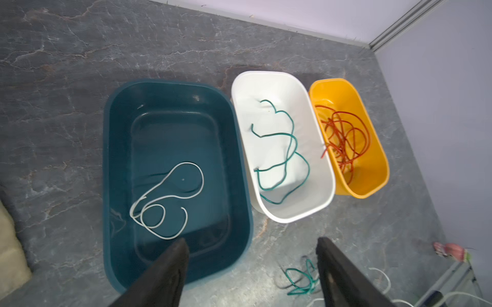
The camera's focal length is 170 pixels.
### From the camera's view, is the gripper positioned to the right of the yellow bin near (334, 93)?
No.

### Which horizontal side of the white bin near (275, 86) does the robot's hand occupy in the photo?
left

